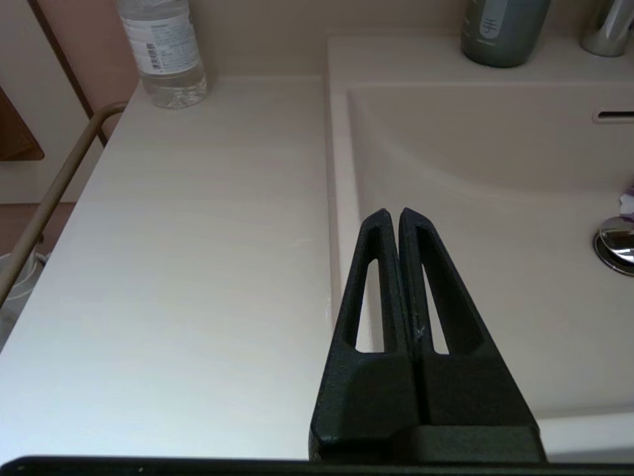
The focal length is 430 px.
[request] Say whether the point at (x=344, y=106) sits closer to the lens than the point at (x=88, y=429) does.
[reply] Nope.
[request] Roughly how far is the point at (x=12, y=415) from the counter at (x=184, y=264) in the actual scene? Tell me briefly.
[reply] About 14.2 centimetres apart.
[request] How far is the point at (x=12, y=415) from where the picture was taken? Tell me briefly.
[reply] Close to 28.0 centimetres.
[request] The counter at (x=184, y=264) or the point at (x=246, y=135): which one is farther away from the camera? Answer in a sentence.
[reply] I think the point at (x=246, y=135).
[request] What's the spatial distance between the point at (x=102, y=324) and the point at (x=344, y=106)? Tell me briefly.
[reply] Close to 26.4 centimetres.
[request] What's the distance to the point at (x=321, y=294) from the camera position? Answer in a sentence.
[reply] The point at (x=321, y=294) sits about 32.8 centimetres away.
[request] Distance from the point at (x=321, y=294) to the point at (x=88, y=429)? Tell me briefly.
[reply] approx 17.0 centimetres
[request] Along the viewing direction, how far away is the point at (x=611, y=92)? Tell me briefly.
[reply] Maybe 41.3 centimetres.
